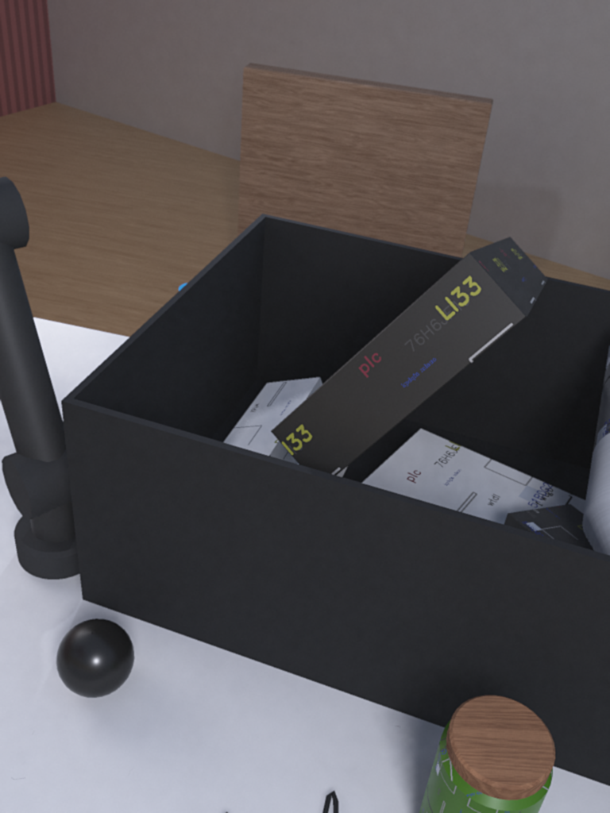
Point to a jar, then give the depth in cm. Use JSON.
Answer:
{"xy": [491, 760], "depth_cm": 53.2}

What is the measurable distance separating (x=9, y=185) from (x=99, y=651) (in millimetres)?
376

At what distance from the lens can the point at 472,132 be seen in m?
2.433

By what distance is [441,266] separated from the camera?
2.977 ft

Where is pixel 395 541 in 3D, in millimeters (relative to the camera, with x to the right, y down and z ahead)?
(64, 95, 602)

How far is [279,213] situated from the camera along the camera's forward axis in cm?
271.8

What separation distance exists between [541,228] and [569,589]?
10.362ft

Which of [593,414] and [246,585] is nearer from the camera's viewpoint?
[246,585]

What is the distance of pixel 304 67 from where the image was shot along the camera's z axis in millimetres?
3775

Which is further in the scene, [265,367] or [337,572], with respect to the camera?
[265,367]

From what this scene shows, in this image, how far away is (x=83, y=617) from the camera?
754 mm

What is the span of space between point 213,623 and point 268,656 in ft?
0.177

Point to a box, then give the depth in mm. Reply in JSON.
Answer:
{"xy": [413, 356], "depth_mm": 605}

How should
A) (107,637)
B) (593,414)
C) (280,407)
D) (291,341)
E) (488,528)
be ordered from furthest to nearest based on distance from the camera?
1. (291,341)
2. (593,414)
3. (280,407)
4. (107,637)
5. (488,528)

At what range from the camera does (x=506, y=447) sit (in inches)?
39.33

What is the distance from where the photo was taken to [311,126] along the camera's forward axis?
253.8 cm

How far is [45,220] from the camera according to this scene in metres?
3.486

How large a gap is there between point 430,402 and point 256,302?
9.21 inches

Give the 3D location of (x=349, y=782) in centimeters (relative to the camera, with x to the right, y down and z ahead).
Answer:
(3.3, 28.4, 64.8)
